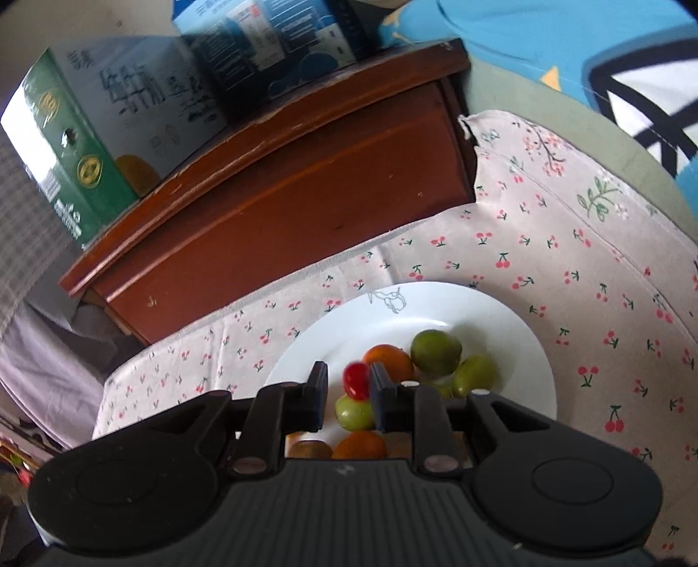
**Question:** Say the depth of the point at (402, 158).
**Answer:** The point at (402, 158) sits 27.5 centimeters from the camera.

**Question:** What is the Euclidean distance between the point at (511, 251) and the point at (343, 492)?
**Answer:** Going straight from the point at (511, 251) to the point at (343, 492) covers 25.1 centimeters.

**Question:** Which is closer to the camera if you compare the point at (511, 251) and the point at (184, 346)?
**Answer:** Between the point at (511, 251) and the point at (184, 346), the one that comes first in depth is the point at (511, 251).

**Question:** From the camera, how far is the point at (503, 105)?
**Answer:** The estimated depth of the point at (503, 105) from the camera is 19.6 centimeters.

**Question:** What's the z-distance of the point at (343, 492) from the camera?
**Answer:** The point at (343, 492) appears at a camera distance of 4.9 centimeters.

**Question:** Which of these is closer to the viewer: the point at (189, 232) or the point at (450, 35)?
**Answer:** Comparing how far the point at (189, 232) and the point at (450, 35) are from the camera, the nearer is the point at (450, 35).

**Question:** Tell me the distance between the point at (184, 346) and the point at (450, 35).
**Answer:** From the point at (184, 346) to the point at (450, 35) it is 43.2 centimeters.

